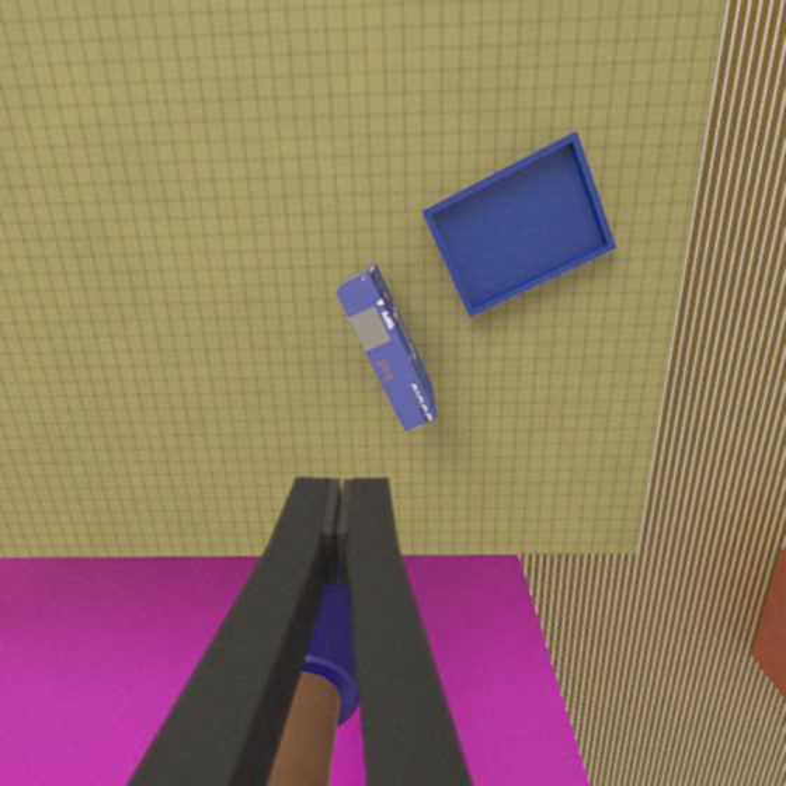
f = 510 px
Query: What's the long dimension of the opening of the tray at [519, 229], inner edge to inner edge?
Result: 8.8 cm.
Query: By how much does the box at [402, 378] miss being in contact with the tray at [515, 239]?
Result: 3.9 cm.
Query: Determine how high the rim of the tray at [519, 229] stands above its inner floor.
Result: 0.9 cm.
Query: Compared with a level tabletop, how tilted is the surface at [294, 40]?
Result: 0 degrees.
